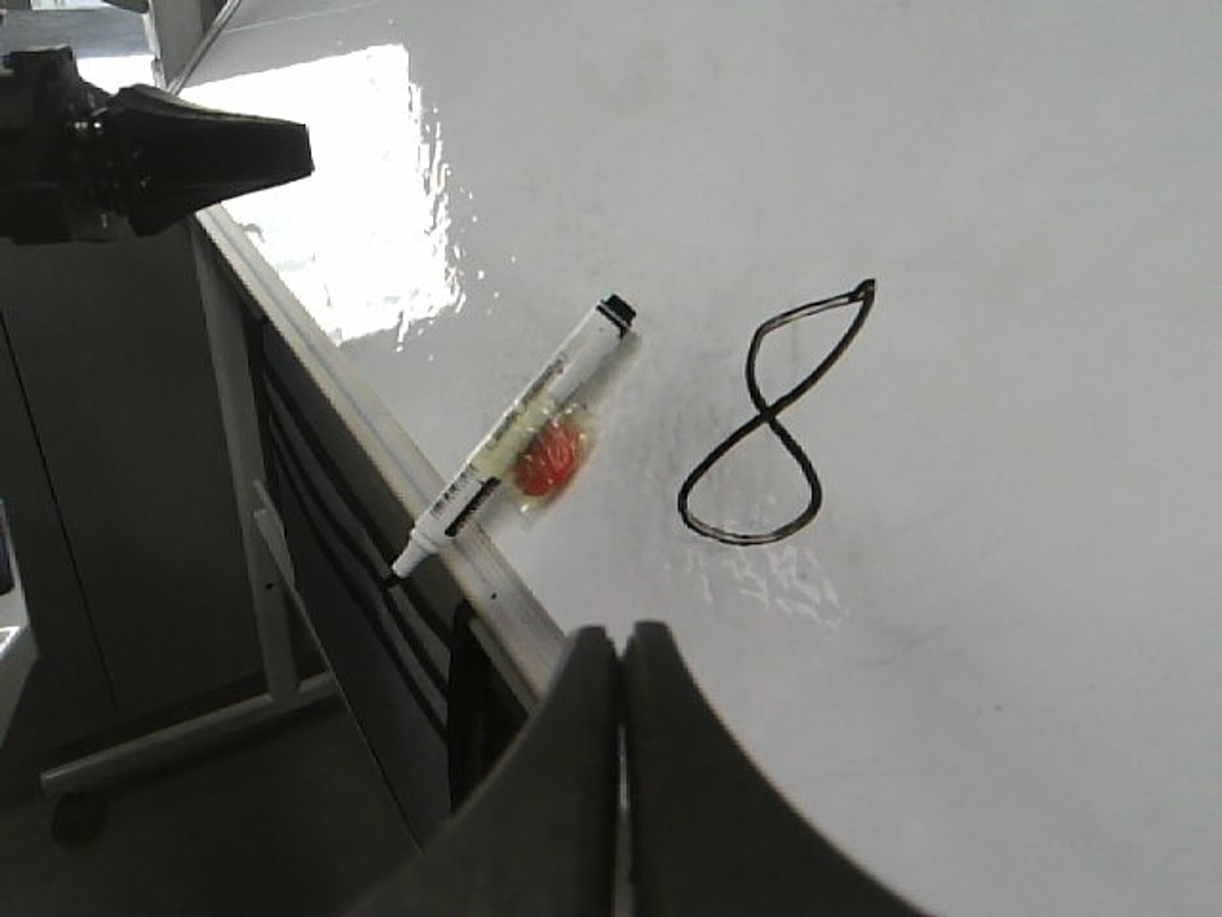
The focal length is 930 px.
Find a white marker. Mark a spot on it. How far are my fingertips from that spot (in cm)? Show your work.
Where the fingertips would meet: pixel (623, 692), depth ≈ 11.7 cm
White marker: pixel (600, 333), depth ≈ 33.8 cm
Forward = object depth - fingertip depth = 33.8 - 11.7 = 22.1 cm
Right of the fingertips ≈ -0.7 cm
Down from the fingertips ≈ -7.0 cm
Total distance = sqrt(forward^2 + right^2 + down^2) = sqrt(22.1^2 + (-0.7)^2 + (-7.0)^2) = 23.2 cm
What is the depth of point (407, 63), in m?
0.570
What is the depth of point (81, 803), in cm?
125.2
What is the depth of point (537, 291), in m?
0.406
